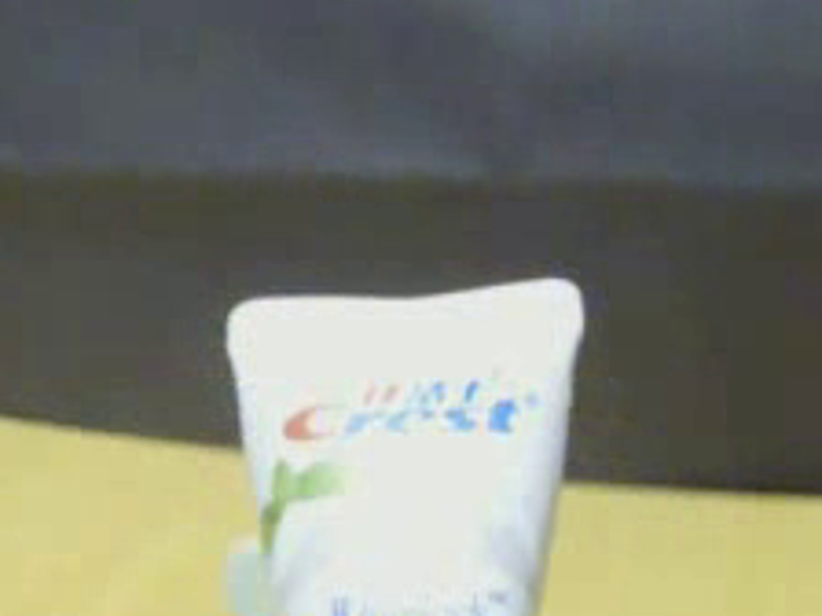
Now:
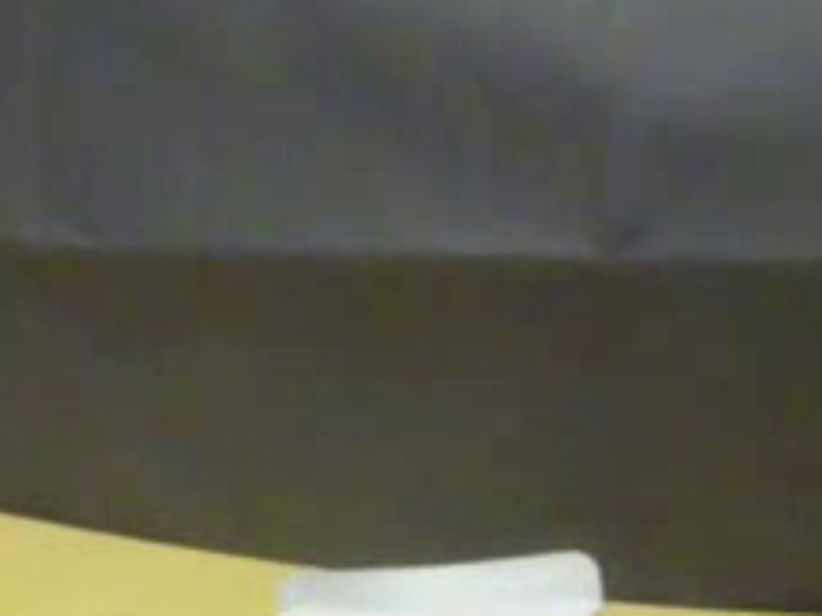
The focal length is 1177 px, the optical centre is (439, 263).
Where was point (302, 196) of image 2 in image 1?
[218, 124]
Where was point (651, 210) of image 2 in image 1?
[534, 136]
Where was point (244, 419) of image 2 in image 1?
[176, 327]
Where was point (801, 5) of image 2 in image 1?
out of view
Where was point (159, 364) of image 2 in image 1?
[96, 279]
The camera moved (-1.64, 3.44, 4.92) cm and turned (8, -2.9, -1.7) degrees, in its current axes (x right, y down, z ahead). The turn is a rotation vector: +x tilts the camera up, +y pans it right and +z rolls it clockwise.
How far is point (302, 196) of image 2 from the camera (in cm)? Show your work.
Match in image 1: (218, 124)
Lens distortion: too large to triangulate
Estimated depth ~ 53.4 cm
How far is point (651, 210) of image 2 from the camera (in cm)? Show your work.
Match in image 1: (534, 136)
Lens distortion: too large to triangulate
Estimated depth ~ 47.2 cm
